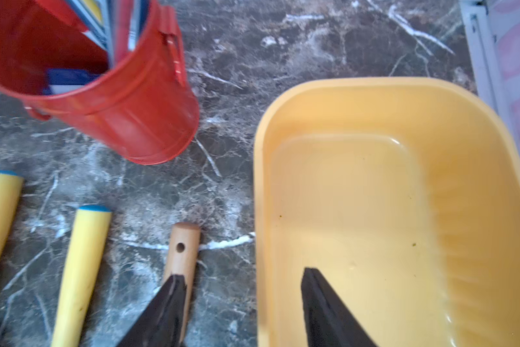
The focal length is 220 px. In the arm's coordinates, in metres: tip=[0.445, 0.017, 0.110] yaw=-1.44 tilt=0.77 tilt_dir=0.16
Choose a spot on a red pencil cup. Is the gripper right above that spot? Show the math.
Red pencil cup: at (137, 109)
Where the gripper would land: (246, 263)
Offset right in the image ≈ -0.067 m
Offset up in the image ≈ 0.088 m
Image right, in the arm's axes = (cos(yaw), sin(yaw)) = (cos(-1.44), sin(-1.44)) = (0.130, -0.991)
Image up, in the arm's axes = (-sin(yaw), cos(yaw)) = (0.991, 0.130)
Move = offset right × image right + offset up × image up = -0.067 × (0.130, -0.991) + 0.088 × (0.991, 0.130) = (0.078, 0.078) m
New position = tip + move = (0.445, 0.017) + (0.078, 0.078) = (0.523, 0.095) m
Distance to move = √(0.078² + 0.078²) = 0.110 m
Lined up (within 0.02 m)? 0.110 ≥ 0.02, so no
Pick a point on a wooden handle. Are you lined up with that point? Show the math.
Wooden handle: at (186, 232)
Where the gripper would land: (246, 263)
Offset right in the image ≈ -0.046 m
Offset up in the image ≈ 0.022 m
Image right, in the arm's axes = (cos(yaw), sin(yaw)) = (cos(-1.44), sin(-1.44)) = (0.130, -0.991)
Image up, in the arm's axes = (-sin(yaw), cos(yaw)) = (0.991, 0.130)
Move = offset right × image right + offset up × image up = -0.046 × (0.130, -0.991) + 0.022 × (0.991, 0.130) = (0.016, 0.048) m
New position = tip + move = (0.445, 0.017) + (0.016, 0.048) = (0.461, 0.065) m
Distance to move = √(0.016² + 0.048²) = 0.051 m
Lined up (within 0.02 m)? 0.051 ≥ 0.02, so no
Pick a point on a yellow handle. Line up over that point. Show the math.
Yellow handle: at (89, 232)
Where the gripper would land: (246, 263)
Offset right in the image ≈ -0.127 m
Offset up in the image ≈ 0.022 m
Image right, in the arm's axes = (cos(yaw), sin(yaw)) = (cos(-1.44), sin(-1.44)) = (0.130, -0.991)
Image up, in the arm's axes = (-sin(yaw), cos(yaw)) = (0.991, 0.130)
Move = offset right × image right + offset up × image up = -0.127 × (0.130, -0.991) + 0.022 × (0.991, 0.130) = (0.005, 0.129) m
New position = tip + move = (0.445, 0.017) + (0.005, 0.129) = (0.450, 0.146) m
Distance to move = √(0.005² + 0.129²) = 0.129 m
Lined up before the move (within 0.02 m)? 0.129 ≥ 0.02, so no
